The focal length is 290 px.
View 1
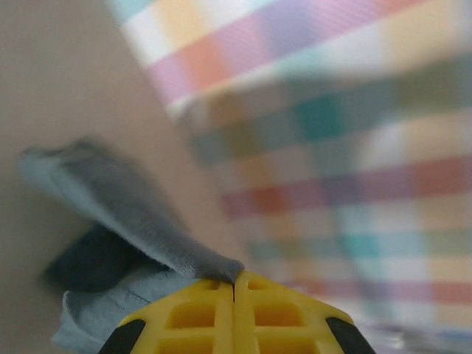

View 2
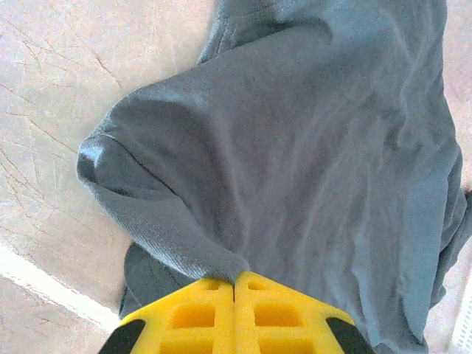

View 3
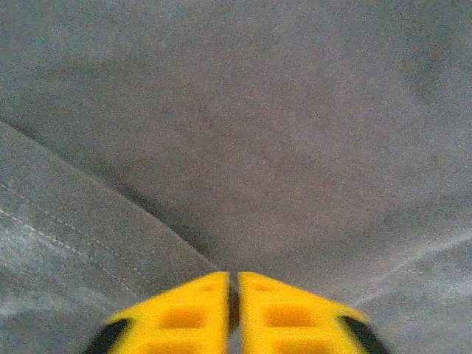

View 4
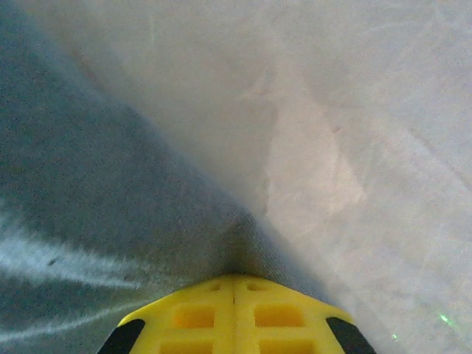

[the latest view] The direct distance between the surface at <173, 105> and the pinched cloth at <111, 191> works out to 27 millimeters.
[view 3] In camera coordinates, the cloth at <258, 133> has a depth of 105 millimeters.
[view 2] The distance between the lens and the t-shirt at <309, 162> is 263 millimeters.
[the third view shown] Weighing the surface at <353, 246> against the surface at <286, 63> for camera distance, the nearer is the surface at <286, 63>.
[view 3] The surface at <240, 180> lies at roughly 107 millimeters from the camera.
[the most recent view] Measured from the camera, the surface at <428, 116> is 81 millimeters away.
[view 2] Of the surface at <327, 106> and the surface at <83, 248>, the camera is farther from the surface at <327, 106>.
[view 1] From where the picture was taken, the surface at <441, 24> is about 404 millimeters away.
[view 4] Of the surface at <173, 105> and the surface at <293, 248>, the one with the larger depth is the surface at <293, 248>.
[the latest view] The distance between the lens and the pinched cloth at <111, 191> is 72 millimeters.
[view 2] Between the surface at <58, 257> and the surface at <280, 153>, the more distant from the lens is the surface at <280, 153>.
